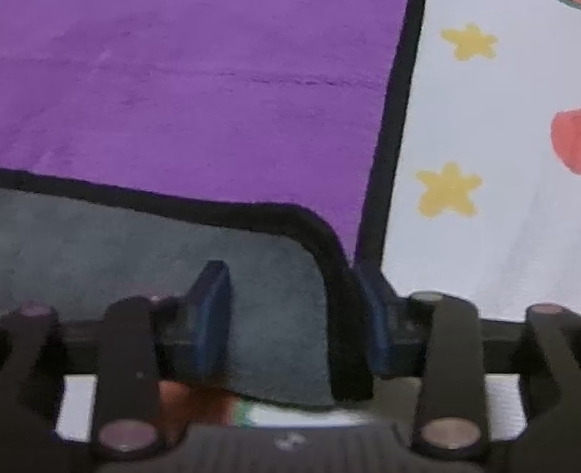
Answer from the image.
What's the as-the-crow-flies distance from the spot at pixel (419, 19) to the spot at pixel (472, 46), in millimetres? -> ~28 millimeters
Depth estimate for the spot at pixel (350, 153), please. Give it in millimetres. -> ~208 millimeters
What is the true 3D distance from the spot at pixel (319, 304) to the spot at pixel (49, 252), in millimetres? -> ~105 millimeters
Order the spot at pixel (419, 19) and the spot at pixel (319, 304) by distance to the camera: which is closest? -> the spot at pixel (319, 304)
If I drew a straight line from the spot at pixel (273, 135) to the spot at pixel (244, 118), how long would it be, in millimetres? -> ~16 millimeters
